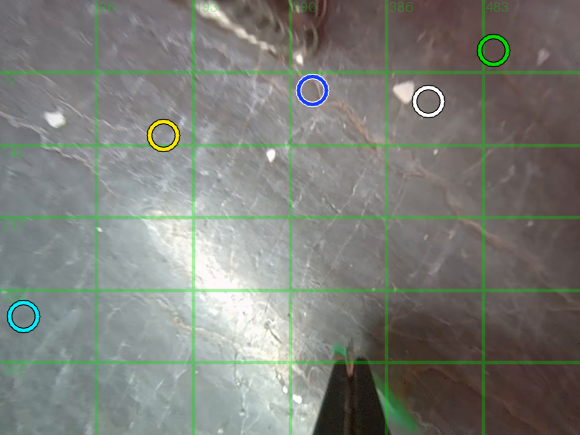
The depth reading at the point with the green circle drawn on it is 11.9 centimetres.
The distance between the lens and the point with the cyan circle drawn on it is 16.6 centimetres.
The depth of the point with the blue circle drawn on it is 13.7 centimetres.
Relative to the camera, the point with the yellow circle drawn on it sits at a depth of 15.2 centimetres.
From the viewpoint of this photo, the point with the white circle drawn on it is 12.5 centimetres away.
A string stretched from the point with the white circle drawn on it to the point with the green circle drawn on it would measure 3.5 centimetres.
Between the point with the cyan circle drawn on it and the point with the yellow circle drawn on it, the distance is 9.6 centimetres.
